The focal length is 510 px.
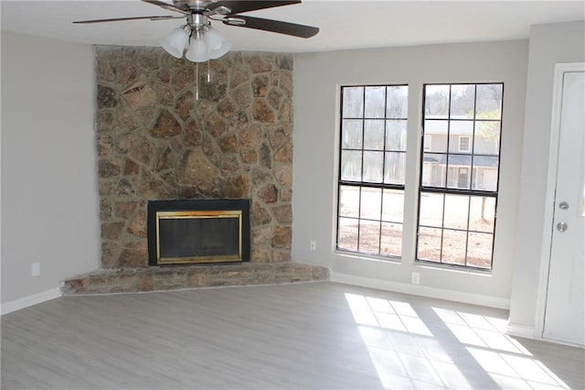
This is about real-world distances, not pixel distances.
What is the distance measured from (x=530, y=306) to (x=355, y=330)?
1418 mm

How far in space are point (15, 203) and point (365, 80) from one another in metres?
3.47

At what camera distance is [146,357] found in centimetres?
365

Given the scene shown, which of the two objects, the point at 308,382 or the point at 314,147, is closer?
the point at 308,382

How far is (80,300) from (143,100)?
208 centimetres

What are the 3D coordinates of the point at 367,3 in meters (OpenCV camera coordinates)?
(0.49, -1.23, 3.26)

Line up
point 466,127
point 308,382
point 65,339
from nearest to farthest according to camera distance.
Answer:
1. point 308,382
2. point 65,339
3. point 466,127

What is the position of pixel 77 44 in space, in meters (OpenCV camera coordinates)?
(-2.10, -1.46, 4.93)

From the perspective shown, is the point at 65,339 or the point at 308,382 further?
the point at 65,339

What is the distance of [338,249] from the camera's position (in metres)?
5.55

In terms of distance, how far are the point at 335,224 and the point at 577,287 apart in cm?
238

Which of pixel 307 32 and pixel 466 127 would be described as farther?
pixel 466 127

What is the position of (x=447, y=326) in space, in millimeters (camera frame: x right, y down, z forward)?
(1302, 1102, 4254)

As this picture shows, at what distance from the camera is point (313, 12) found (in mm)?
3506

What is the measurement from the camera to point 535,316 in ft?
13.3

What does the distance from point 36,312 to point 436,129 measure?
13.3 ft

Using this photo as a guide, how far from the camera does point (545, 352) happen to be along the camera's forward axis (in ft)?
12.5

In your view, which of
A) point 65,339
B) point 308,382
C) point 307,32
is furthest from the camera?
point 65,339

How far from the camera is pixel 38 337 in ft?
13.0

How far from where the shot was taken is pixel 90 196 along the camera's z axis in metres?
5.19

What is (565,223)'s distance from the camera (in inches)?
153

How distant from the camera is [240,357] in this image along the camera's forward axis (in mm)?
3664

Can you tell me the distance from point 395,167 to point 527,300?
1.76 metres
